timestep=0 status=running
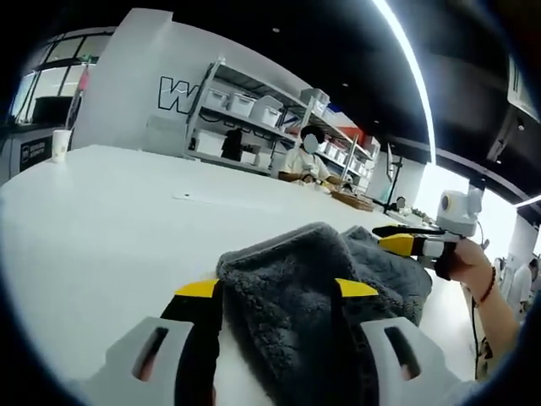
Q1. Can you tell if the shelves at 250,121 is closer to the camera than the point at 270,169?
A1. yep

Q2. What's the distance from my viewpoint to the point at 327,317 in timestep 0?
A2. 0.3 feet

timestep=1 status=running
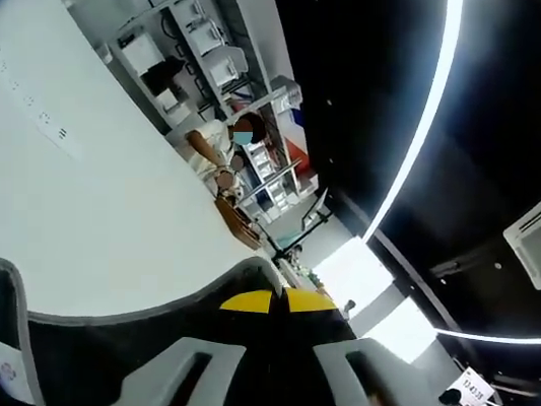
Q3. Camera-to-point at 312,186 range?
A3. 16.3 feet

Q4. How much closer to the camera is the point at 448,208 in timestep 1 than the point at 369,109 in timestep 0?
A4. 3.5 feet

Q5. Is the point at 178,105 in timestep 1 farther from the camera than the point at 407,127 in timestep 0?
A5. nope

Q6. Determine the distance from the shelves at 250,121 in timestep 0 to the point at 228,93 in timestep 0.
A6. 2.3 feet

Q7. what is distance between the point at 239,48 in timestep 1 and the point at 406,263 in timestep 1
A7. 16.3 feet

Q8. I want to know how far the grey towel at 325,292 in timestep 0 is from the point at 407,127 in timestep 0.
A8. 15.9 feet

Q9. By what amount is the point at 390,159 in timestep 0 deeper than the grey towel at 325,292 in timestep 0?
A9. 5.3 feet

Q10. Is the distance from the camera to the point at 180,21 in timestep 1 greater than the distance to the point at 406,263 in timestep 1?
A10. nope

